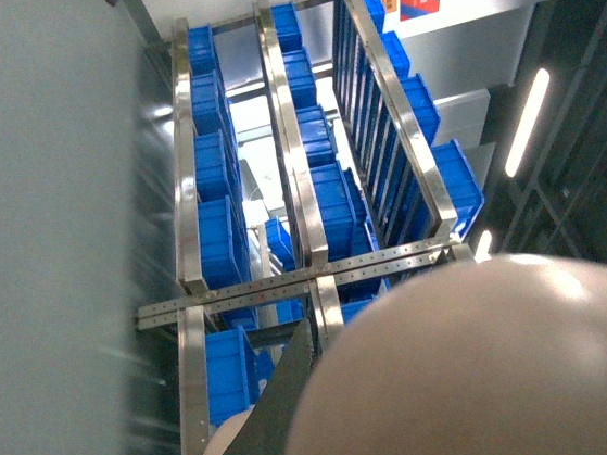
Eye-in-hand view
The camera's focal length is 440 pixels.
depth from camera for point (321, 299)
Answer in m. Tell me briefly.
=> Looks like 1.72 m.
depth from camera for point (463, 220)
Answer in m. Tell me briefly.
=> Looks like 1.91 m.
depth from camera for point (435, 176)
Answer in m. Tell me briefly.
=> Looks like 1.90 m.
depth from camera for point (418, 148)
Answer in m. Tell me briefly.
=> Looks like 1.99 m.
